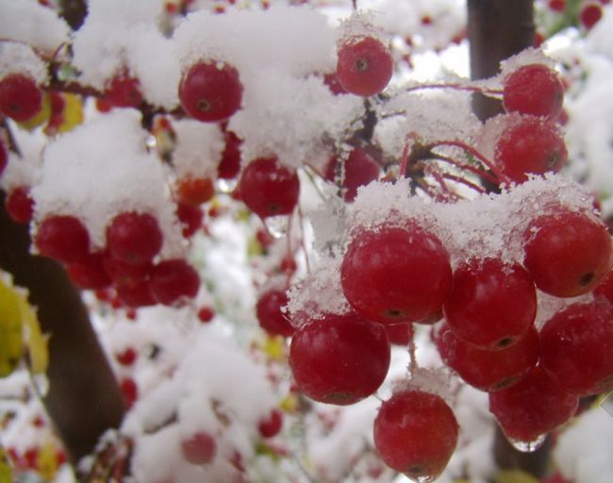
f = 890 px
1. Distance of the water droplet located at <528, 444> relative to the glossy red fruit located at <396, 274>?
about 1.5 in
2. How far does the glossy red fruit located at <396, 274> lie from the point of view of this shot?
about 3.7 in
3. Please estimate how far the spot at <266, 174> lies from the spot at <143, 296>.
about 1.6 in
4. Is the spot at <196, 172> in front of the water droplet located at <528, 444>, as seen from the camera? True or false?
false
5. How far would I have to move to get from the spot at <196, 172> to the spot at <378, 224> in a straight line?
about 2.4 in
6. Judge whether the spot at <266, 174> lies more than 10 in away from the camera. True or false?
false
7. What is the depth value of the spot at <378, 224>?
about 3.8 in
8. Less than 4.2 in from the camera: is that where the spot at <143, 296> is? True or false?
false
